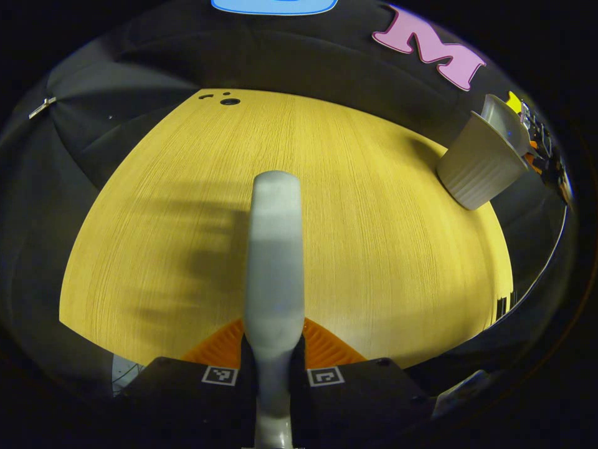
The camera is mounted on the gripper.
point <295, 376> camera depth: 0.068 meters
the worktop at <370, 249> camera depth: 0.286 meters
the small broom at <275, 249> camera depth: 0.119 meters
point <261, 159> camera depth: 0.327 meters
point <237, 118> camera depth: 0.384 meters
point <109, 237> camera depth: 0.187 meters
